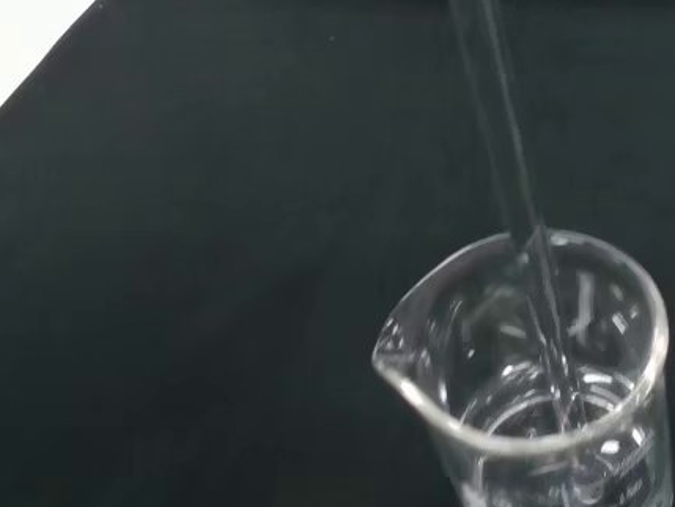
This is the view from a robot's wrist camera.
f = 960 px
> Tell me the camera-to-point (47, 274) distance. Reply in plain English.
Around 17.6 inches.
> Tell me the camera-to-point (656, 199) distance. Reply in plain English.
Around 14.6 inches.
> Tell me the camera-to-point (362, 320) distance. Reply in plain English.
Around 14.8 inches.
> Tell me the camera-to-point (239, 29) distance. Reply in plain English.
Around 20.8 inches.
